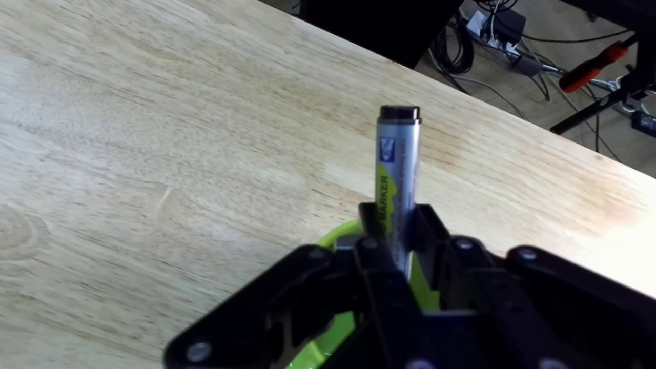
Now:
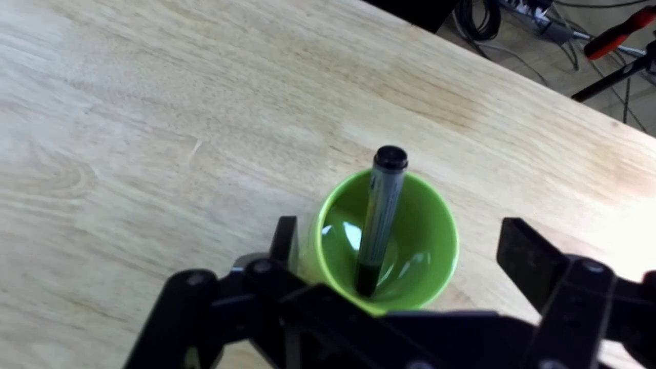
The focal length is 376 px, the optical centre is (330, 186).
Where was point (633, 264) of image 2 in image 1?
hidden
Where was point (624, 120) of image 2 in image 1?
[596, 148]
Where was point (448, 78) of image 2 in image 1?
[431, 115]
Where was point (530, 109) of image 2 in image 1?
[515, 145]
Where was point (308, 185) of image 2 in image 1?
[289, 233]
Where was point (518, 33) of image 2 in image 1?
[491, 66]
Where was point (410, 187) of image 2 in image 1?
moved
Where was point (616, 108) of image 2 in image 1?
[588, 136]
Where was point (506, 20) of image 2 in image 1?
[479, 54]
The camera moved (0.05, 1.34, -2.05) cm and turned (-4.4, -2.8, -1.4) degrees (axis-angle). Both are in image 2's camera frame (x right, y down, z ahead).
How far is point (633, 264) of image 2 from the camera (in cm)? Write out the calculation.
In image 1: hidden, so can't triangulate
Depth ≈ 35.3 cm
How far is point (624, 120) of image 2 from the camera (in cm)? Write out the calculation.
In image 1: (596, 148)
Lens distortion: small
Without the rotation = (596, 148) rotated by (4.4, 2.8, 1.4) degrees = (629, 124)
Disparity in x = 629 - 624 = 5 px, too small to triangulate
Depth ≈ 126.5 cm
